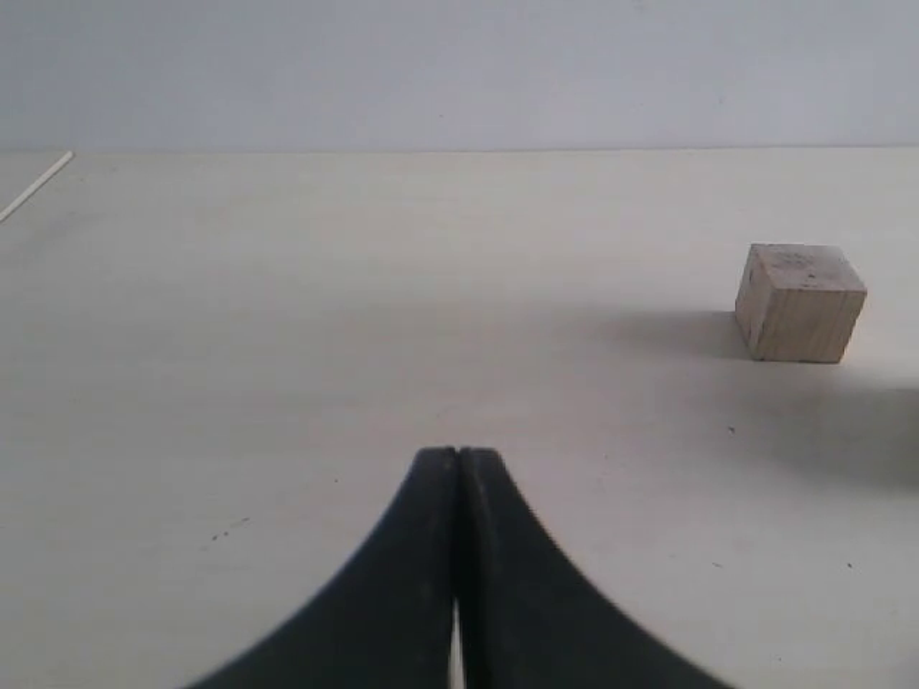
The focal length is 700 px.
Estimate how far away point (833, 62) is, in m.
0.611
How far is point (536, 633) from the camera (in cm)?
6.7
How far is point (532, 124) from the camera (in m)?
0.648
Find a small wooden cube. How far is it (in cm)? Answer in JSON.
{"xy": [801, 294], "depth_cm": 38.4}
